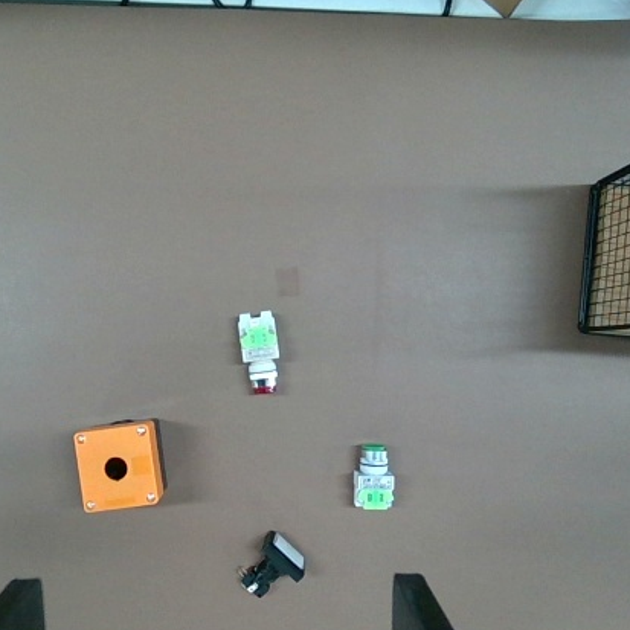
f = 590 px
Camera view: the orange box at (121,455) left or right of the gripper? Reply in plain English.
To center on the orange box, the arm must translate left.

Advance the TCP 200 millimeters along its approach direction: would it remain short of the orange box? (Y/N)
Y

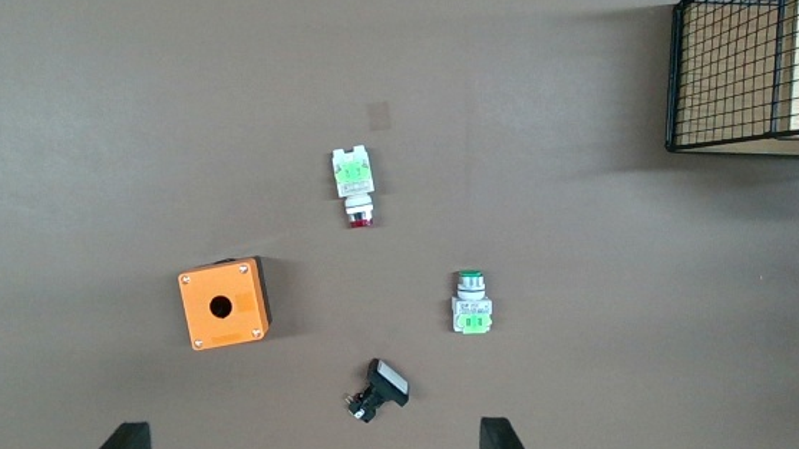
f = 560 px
Camera view: the orange box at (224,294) left or right of the gripper? Reply in plain English.
To center on the orange box, the arm must translate left.

Advance the TCP 600 millimeters along its approach direction: would it remain short of the orange box? (Y/N)
N

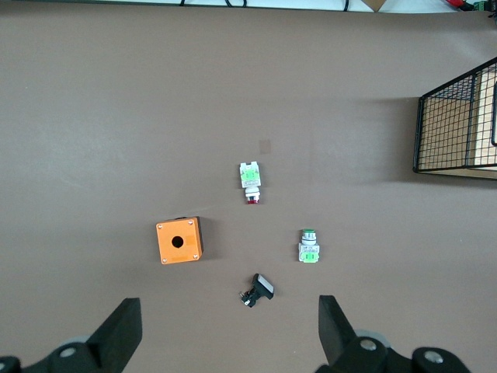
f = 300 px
Camera view: the orange box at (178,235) left or right of the gripper? Reply in plain English.
To center on the orange box, the arm must translate left.

Advance the TCP 660 millimeters along its approach direction: would it remain short of the orange box? (Y/N)
N

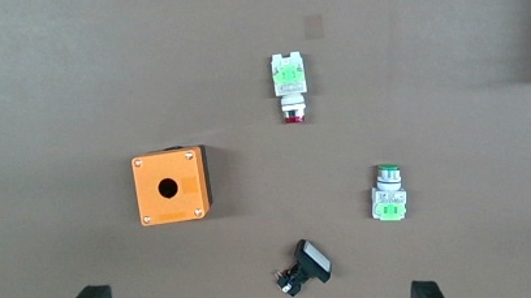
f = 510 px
Camera view: the orange box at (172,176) left or right of the gripper? Reply in plain English.
To center on the orange box, the arm must translate left.

Advance the TCP 200 millimeters along its approach direction: would it remain short of the orange box? (Y/N)
Y

